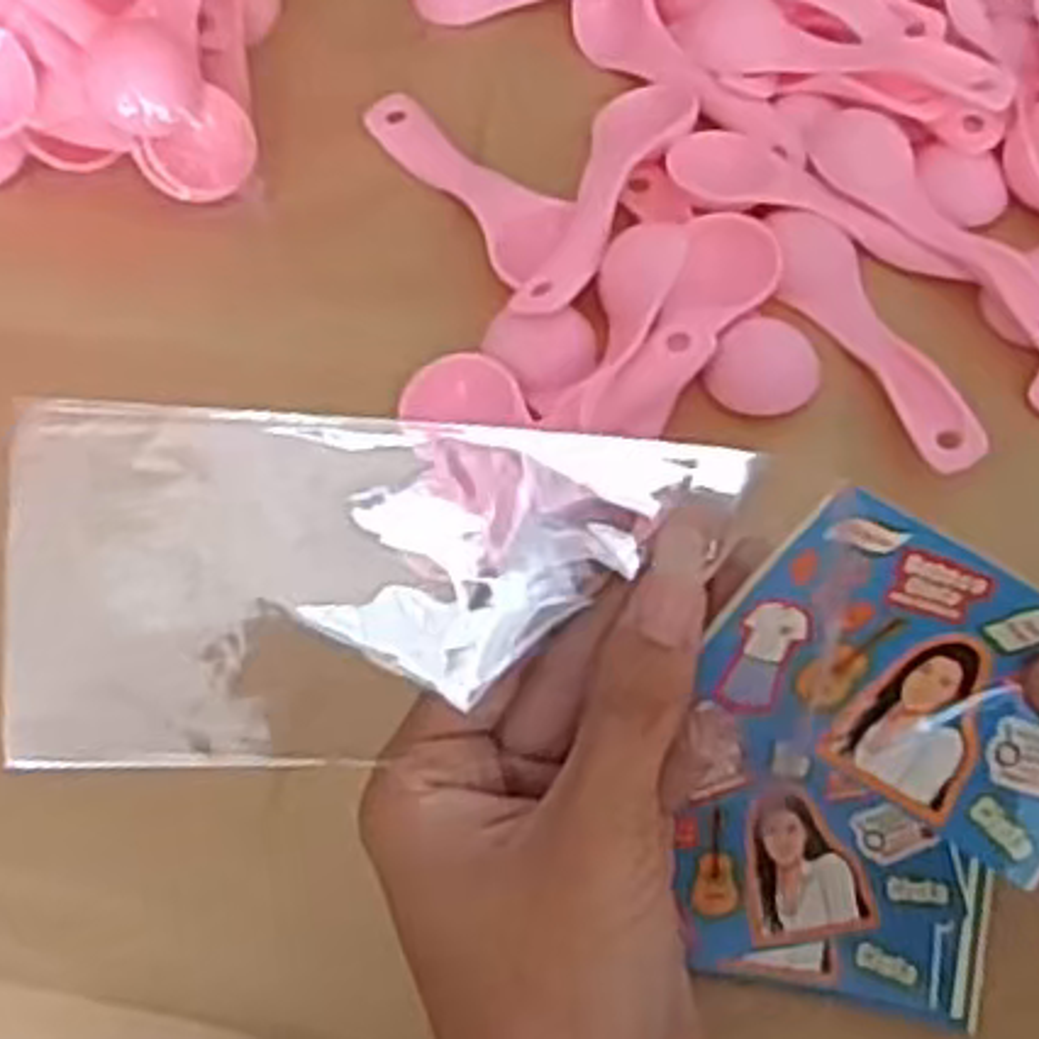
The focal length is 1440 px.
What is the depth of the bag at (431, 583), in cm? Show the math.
Endpoints: (9, 497), (744, 497)
Actual span ≈ 14.8 cm
Span in pixels = 744 − 9 = 735 px
Distance = focal length × actual span / span in pixels = 1440 × 14.8 / 735 = 29.0 cm
